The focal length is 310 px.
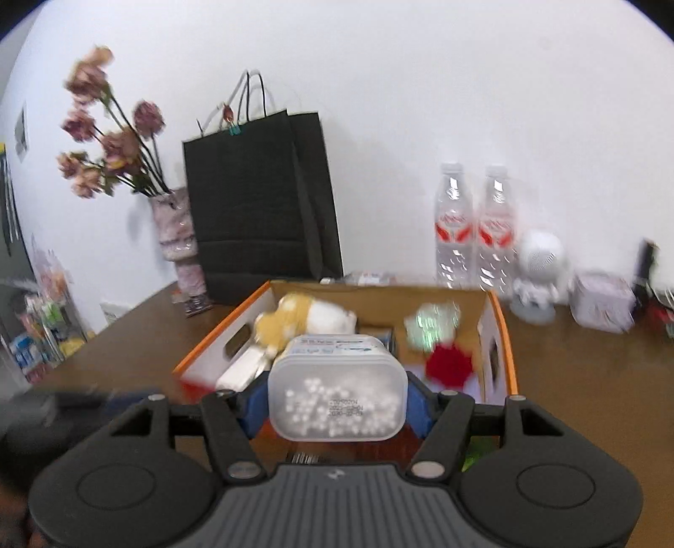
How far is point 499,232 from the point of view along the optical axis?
39.5 centimetres

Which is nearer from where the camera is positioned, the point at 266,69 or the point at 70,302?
the point at 266,69

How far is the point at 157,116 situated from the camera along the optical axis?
0.400 meters

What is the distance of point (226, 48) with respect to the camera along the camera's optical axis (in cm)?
44.1

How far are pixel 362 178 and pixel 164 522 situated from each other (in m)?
0.527

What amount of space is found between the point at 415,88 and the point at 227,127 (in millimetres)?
311

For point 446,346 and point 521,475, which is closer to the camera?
point 521,475

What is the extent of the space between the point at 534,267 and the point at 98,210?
1.268 meters

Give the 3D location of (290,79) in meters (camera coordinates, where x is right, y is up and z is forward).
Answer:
(-0.086, 0.394, 0.445)

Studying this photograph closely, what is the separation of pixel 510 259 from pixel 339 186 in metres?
0.309

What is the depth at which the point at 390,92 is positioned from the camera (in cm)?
40.6

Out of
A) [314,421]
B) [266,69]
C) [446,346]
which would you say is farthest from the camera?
[266,69]

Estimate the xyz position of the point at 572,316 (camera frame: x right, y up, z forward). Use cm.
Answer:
(38.3, -2.2, 41.0)

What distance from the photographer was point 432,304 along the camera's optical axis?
1.219 ft

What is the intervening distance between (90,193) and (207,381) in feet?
1.606

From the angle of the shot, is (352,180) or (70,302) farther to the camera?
(70,302)

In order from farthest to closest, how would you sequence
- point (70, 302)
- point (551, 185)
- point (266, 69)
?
1. point (70, 302)
2. point (266, 69)
3. point (551, 185)

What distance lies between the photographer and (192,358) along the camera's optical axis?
12.52 inches

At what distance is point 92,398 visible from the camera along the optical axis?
0.187 meters

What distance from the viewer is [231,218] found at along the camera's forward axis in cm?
49.8

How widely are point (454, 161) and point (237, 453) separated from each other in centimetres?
48.7

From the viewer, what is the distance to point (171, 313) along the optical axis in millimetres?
579

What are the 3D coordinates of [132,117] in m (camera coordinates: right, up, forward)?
(-0.359, 0.322, 0.386)
